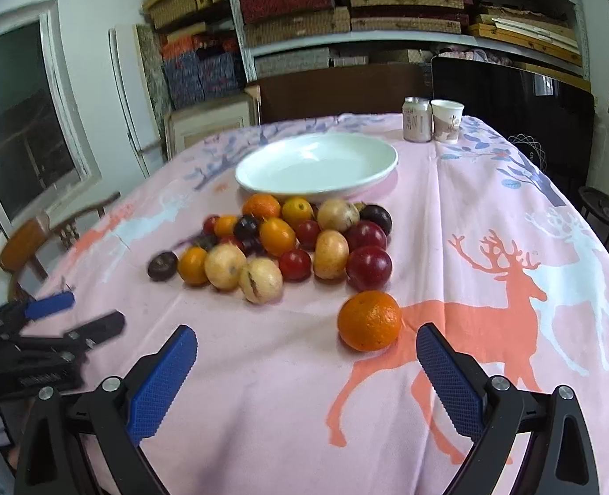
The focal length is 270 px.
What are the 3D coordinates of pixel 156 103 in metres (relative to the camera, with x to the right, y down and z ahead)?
(-0.925, -0.898, 1.334)

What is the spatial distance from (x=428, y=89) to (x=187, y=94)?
1.369m

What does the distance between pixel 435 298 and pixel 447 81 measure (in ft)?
3.769

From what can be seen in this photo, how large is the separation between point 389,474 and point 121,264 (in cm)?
38.7

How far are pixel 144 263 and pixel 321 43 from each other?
4.149ft

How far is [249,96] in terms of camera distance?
121.3cm

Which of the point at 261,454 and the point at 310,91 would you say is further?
the point at 310,91

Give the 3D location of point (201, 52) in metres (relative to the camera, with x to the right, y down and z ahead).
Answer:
(-0.629, -1.184, 1.250)

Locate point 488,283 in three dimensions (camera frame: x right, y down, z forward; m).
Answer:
(0.167, 0.033, 0.205)

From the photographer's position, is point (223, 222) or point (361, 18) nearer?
point (223, 222)

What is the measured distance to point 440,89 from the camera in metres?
0.933

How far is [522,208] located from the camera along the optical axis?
270 mm

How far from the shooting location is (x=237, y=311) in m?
0.234

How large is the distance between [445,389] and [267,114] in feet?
4.668

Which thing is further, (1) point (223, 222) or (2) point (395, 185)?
(2) point (395, 185)

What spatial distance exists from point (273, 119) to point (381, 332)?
1.339m

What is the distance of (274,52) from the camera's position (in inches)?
44.47

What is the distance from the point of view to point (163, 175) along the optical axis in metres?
0.567

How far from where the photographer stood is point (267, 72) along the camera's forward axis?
3.951ft

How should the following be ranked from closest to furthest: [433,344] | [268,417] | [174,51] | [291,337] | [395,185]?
[433,344] → [268,417] → [291,337] → [395,185] → [174,51]

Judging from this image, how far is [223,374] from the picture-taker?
183 millimetres

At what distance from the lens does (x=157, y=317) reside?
0.240m

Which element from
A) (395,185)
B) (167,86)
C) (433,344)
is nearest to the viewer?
(433,344)
